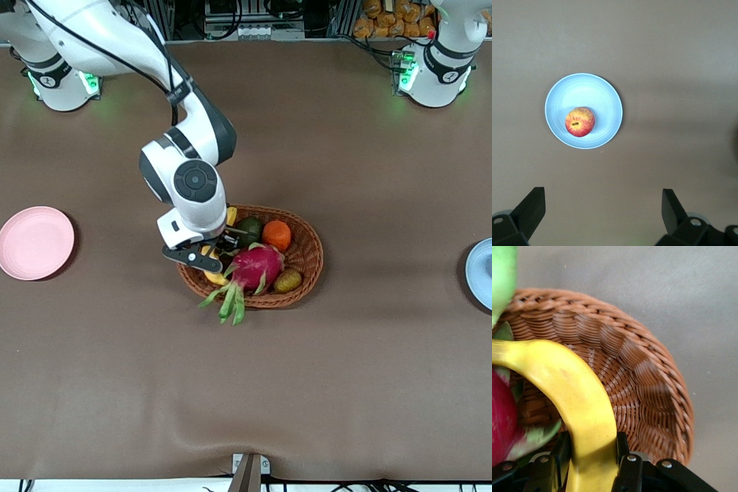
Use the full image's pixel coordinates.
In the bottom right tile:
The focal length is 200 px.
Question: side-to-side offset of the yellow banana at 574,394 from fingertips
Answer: 1.1 cm left.

